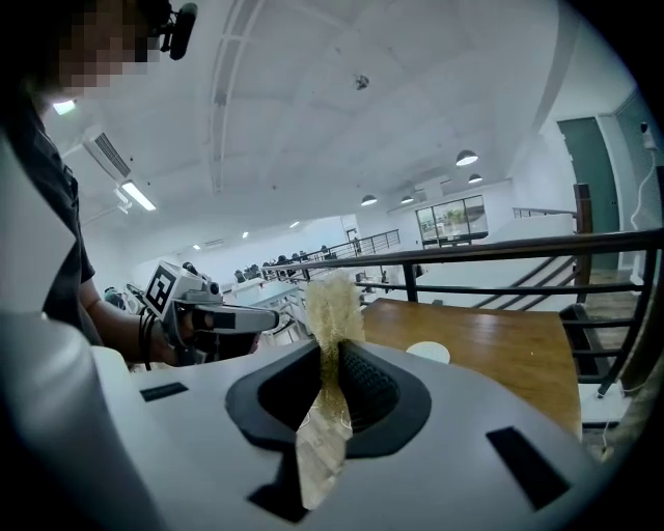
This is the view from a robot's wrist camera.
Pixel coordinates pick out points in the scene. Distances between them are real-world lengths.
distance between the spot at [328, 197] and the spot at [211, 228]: 13 feet
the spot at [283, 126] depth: 8 feet
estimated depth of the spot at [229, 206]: 13 feet
